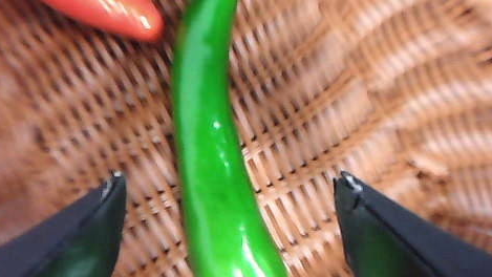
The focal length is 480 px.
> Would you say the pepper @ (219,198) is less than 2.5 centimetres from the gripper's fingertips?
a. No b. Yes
a.
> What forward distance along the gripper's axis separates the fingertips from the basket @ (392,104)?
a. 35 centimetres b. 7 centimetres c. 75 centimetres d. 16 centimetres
b.
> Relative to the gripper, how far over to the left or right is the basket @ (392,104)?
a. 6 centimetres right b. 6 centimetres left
a.
